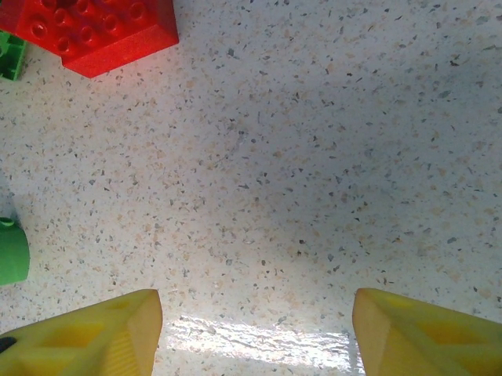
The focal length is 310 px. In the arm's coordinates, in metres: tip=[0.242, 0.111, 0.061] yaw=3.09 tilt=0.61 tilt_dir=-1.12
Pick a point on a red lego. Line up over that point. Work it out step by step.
Red lego: at (98, 35)
Going straight down, the gripper lands at: (292, 272)
Gap right in the picture ≈ -0.093 m
Gap up in the picture ≈ 0.120 m
Picture right, in the arm's axes = (cos(yaw), sin(yaw)) = (cos(3.09), sin(3.09)) = (-0.999, 0.052)
Picture up, in the arm's axes = (-sin(yaw), cos(yaw)) = (-0.052, -0.999)
Move = gap right × picture right + gap up × picture up = -0.093 × (-0.999, 0.052) + 0.120 × (-0.052, -0.999) = (0.087, -0.125) m
Goal = tip + move = (0.242, 0.111) + (0.087, -0.125) = (0.329, -0.014) m
Distance to move = √(0.087² + (-0.125)²) = 0.152 m
Lined up to begin with (within 0.02 m)? 0.152 ≥ 0.02, so no
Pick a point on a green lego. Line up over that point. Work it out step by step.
Green lego: at (12, 47)
Going straight down, the gripper lands at: (292, 272)
Gap right in the picture ≈ -0.173 m
Gap up in the picture ≈ 0.134 m
Picture right, in the arm's axes = (cos(yaw), sin(yaw)) = (cos(3.09), sin(3.09)) = (-0.999, 0.052)
Picture up, in the arm's axes = (-sin(yaw), cos(yaw)) = (-0.052, -0.999)
Move = gap right × picture right + gap up × picture up = -0.173 × (-0.999, 0.052) + 0.134 × (-0.052, -0.999) = (0.166, -0.143) m
Goal = tip + move = (0.242, 0.111) + (0.166, -0.143) = (0.408, -0.032) m
Distance to move = √(0.166² + (-0.143)²) = 0.219 m
Lined up to begin with (within 0.02 m)? 0.219 ≥ 0.02, so no
